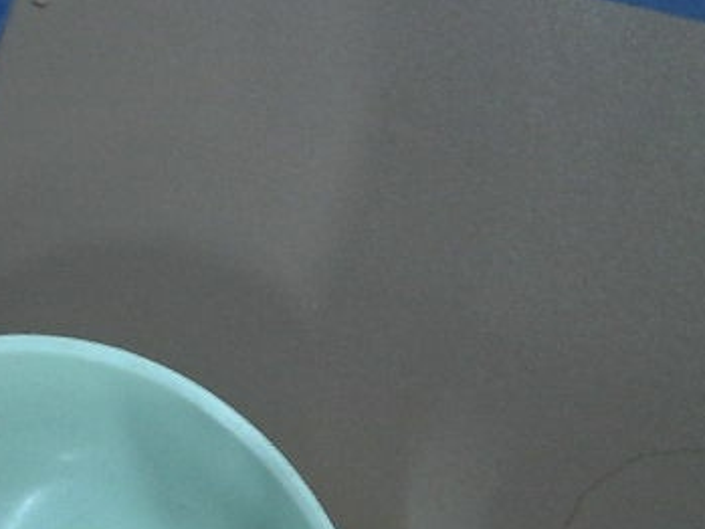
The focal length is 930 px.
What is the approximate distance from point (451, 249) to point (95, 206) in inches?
3.43

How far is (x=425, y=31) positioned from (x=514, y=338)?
0.244ft

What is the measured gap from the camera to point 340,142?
0.223 m

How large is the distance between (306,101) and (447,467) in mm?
92

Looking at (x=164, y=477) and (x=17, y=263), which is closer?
(x=164, y=477)

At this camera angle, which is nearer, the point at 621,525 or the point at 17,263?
the point at 621,525

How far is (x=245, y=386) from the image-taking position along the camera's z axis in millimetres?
219

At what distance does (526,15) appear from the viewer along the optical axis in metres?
0.221

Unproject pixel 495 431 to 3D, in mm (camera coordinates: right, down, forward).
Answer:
(32, 38, 212)

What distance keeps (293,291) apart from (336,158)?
3.3 cm

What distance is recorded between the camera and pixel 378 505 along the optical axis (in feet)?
0.699

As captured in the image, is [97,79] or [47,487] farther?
[97,79]

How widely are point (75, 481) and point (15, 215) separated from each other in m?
0.069

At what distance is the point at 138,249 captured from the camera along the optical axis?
0.225 m

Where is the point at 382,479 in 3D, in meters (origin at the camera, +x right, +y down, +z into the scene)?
(0.007, 0.050, 0.214)

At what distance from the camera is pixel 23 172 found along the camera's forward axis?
0.230 metres

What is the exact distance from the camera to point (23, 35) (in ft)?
0.767

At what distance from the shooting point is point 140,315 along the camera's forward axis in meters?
0.223

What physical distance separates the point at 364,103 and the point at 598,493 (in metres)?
0.103

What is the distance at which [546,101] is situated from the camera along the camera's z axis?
0.219 meters

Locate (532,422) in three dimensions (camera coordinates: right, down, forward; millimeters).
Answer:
(40, 36, 212)
